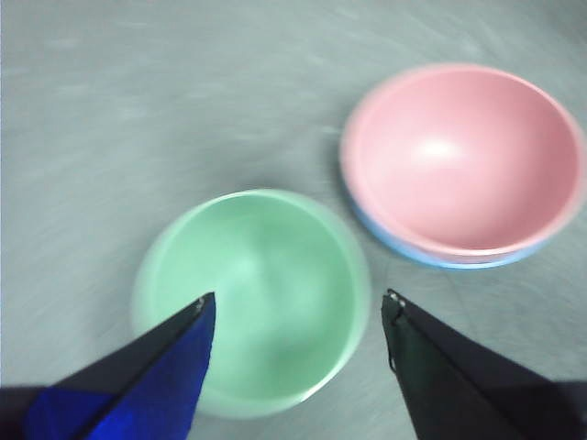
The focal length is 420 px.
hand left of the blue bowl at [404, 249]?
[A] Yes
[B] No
A
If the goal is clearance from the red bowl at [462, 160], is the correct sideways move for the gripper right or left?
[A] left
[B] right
A
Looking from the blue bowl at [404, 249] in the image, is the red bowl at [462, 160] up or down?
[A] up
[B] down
A
